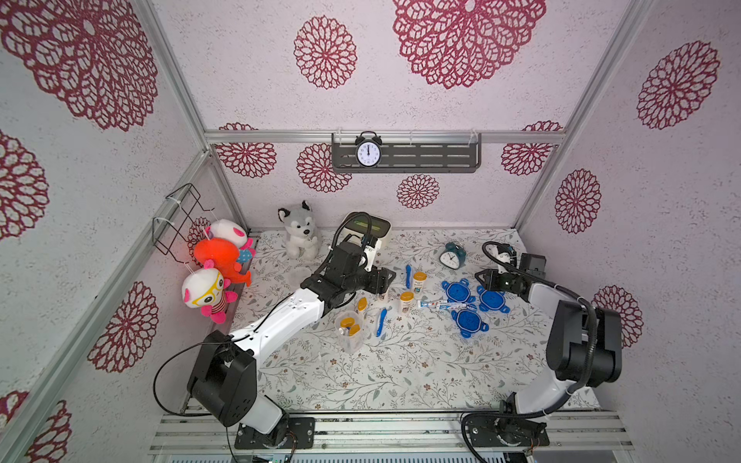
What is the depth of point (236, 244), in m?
0.996
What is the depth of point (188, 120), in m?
0.881
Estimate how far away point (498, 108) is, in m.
0.897
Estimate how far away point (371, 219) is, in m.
1.181
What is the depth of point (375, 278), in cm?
72.3
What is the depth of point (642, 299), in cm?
72.1
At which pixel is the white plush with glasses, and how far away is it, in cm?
(204, 287), 81.7 cm
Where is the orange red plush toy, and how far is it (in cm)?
(222, 252), 90.7 cm
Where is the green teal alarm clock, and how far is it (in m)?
(453, 256), 1.070 m
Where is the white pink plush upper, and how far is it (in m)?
(223, 228), 0.957 m
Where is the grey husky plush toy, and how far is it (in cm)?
(302, 237), 101.7 cm
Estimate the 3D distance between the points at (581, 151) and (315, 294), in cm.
96.3
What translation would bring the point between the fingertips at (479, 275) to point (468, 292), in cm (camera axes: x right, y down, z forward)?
-1.7, 6.4, 5.6
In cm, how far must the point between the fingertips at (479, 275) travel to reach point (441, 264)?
16.8
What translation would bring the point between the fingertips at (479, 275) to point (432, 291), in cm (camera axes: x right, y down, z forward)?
-14.6, 6.2, 6.8
